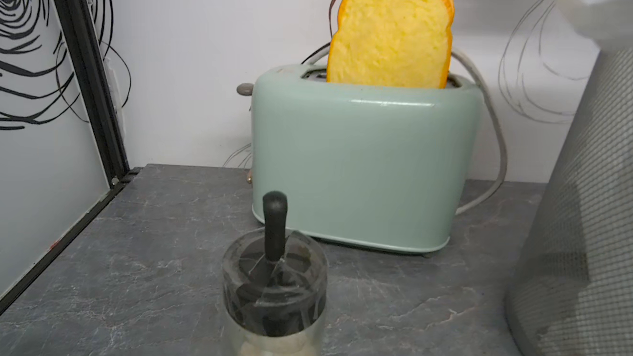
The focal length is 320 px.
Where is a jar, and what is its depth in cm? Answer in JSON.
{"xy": [275, 265], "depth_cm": 17.5}
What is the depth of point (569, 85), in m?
0.471
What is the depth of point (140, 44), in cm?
48.8
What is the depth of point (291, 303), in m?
0.161
